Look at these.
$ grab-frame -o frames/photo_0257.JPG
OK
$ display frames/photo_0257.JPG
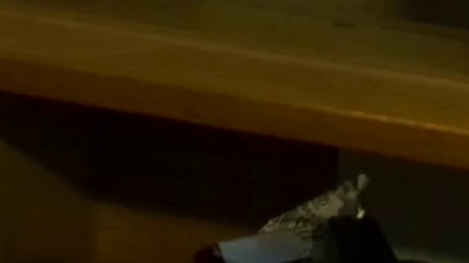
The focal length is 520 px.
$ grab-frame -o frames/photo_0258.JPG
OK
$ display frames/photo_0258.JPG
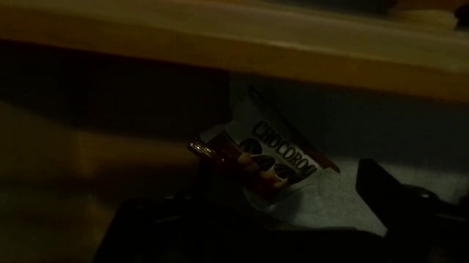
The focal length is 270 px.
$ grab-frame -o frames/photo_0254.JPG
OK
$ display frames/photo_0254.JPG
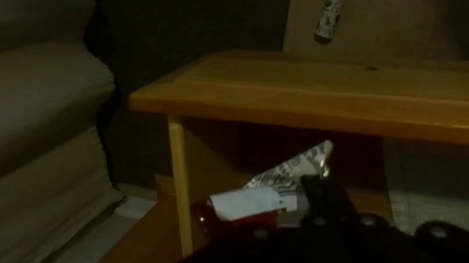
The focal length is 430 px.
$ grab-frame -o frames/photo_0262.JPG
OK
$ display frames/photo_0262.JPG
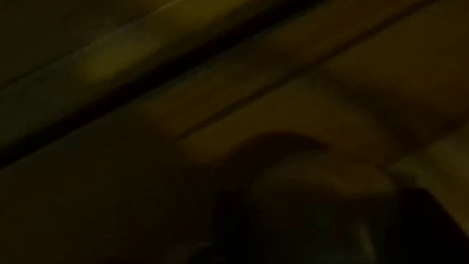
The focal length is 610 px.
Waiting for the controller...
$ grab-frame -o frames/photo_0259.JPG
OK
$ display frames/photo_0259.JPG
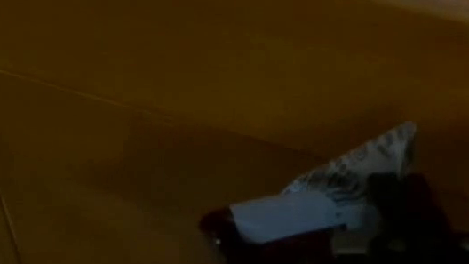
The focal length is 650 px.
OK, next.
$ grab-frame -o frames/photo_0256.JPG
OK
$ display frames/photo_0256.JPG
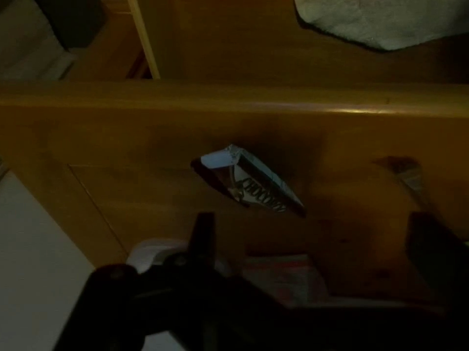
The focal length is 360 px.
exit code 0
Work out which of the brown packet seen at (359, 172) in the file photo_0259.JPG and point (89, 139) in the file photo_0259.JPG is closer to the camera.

brown packet seen at (359, 172) in the file photo_0259.JPG

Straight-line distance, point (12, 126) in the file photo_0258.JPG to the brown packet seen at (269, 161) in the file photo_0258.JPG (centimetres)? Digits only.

18.9

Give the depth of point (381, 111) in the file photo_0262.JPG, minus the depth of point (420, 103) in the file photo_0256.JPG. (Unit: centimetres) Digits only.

-6.4

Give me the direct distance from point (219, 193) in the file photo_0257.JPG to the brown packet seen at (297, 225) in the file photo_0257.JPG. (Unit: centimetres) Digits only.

14.7

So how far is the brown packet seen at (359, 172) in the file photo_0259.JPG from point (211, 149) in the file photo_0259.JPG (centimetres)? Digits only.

14.2

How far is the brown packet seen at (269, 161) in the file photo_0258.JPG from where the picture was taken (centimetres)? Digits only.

23.6

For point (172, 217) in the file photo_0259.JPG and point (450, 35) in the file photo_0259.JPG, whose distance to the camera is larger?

point (172, 217) in the file photo_0259.JPG

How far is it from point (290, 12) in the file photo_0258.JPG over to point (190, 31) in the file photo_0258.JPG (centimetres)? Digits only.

4.0

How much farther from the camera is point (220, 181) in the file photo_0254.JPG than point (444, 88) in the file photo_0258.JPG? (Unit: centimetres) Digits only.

31.4

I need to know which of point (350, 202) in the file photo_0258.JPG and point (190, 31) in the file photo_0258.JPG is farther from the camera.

point (350, 202) in the file photo_0258.JPG

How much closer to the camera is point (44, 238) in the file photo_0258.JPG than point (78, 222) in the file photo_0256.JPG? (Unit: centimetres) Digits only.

25.1

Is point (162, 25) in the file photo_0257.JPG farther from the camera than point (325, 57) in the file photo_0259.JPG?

Nope.

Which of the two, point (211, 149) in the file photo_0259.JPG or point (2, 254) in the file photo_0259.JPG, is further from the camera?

point (2, 254) in the file photo_0259.JPG

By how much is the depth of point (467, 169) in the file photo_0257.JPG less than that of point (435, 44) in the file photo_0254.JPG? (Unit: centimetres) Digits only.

76.2

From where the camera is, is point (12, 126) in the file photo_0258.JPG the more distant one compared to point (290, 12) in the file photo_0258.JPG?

Yep.

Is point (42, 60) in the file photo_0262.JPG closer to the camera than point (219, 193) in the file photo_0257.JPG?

Yep.

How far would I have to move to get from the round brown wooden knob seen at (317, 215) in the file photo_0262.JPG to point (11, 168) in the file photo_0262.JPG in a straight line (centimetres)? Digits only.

13.1

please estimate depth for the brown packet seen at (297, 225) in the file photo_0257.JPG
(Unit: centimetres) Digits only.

16.2

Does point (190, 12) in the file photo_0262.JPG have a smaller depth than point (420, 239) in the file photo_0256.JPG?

Nope.

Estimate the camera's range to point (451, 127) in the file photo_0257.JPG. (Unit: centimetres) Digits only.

13.5

